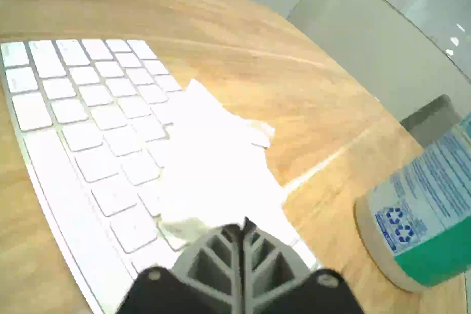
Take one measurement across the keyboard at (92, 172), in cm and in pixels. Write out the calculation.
True span ≈ 6.9 cm
Opposite edges: (35, 192), (168, 148)
Span in the image = √((168 − 35)² + (192 − 148)²) = 140 px
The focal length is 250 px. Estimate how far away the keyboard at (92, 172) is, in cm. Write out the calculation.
Distance = focal length × true span ÷ span in the image = 250 × 6.9 ÷ 140 = 12.3 cm
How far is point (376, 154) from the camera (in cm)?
38.8
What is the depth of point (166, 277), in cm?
7.3
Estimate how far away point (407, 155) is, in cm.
52.4
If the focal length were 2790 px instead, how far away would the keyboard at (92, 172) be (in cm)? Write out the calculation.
Distance = focal length × true span ÷ span in the image = 2790 × 6.9 ÷ 140 = 137.5 cm
